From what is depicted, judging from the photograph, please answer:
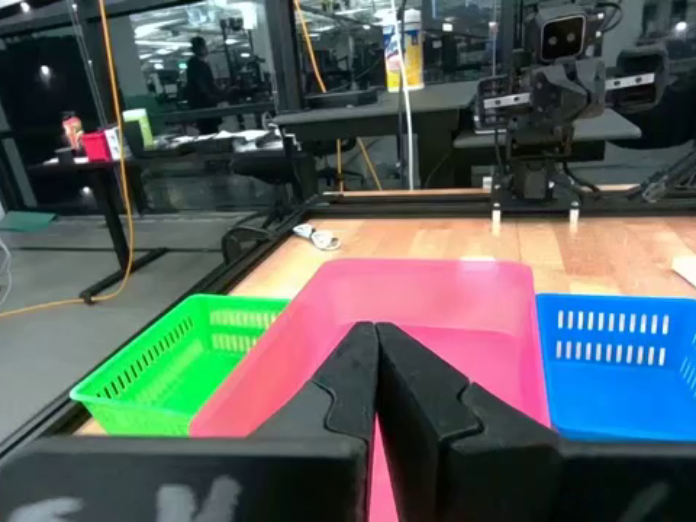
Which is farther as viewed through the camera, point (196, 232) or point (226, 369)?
point (196, 232)

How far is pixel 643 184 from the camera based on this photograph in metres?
0.688

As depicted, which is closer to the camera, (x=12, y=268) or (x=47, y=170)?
(x=47, y=170)

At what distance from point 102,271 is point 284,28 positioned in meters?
2.503

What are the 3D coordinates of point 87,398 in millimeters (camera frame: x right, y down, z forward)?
(-170, 90, 297)

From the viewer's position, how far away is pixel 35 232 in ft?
13.340

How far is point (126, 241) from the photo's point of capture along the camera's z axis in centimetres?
290.1

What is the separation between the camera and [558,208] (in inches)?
27.38

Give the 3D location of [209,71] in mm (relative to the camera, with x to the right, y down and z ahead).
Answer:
(-1055, -1437, 3529)

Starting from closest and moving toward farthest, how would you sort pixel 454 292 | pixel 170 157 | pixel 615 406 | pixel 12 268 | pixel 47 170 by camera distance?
pixel 615 406
pixel 454 292
pixel 170 157
pixel 47 170
pixel 12 268

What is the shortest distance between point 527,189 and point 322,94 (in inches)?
26.27

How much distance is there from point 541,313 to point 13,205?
500.0 centimetres

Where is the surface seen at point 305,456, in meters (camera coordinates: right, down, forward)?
(-0.003, 0.014, 0.034)

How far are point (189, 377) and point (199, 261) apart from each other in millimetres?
2756

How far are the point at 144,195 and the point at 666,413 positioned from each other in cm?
418.1

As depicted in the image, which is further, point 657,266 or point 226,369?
point 657,266

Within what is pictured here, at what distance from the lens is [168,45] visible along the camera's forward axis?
11.532ft

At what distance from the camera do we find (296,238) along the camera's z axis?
73.0 centimetres

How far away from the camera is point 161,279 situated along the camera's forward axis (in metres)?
2.825

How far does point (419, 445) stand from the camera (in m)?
0.072

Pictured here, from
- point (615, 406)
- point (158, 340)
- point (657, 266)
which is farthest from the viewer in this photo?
point (657, 266)

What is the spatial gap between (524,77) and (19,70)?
446.3cm

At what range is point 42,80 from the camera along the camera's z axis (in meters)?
3.706
